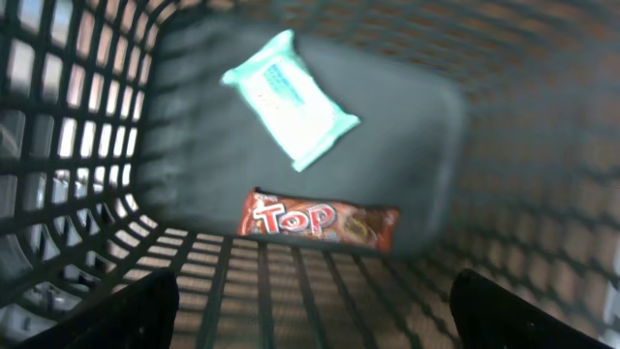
Sideways distance, fingertips to the basket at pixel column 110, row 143 (centimeters)?
left 17.9cm
How far ahead, along the approach direction, is the packet at pixel column 306, row 121 from the gripper fingers (centimeters)?
25.2cm
Estimate how much forward motion is left before the fingertips draw even with the basket. In centimeters, please.
19.1cm
Relative to the gripper, how far over to the left or right is the packet at pixel column 306, row 121 (centimeters)?
left 0.6cm
